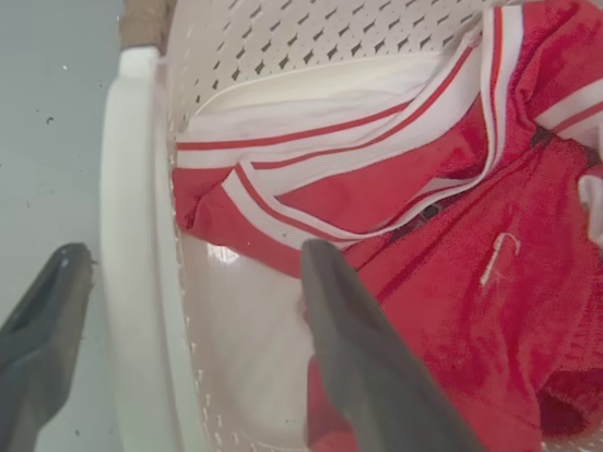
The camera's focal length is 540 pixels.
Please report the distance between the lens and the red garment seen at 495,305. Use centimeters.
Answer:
Estimated at 25 cm.
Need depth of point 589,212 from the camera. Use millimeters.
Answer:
260 mm or so.
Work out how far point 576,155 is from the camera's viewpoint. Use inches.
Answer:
Around 10 in.
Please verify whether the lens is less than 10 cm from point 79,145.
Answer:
No.
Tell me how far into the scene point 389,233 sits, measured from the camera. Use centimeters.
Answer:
Maybe 26 cm.
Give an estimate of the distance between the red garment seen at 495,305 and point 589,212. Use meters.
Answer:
~0.06 m
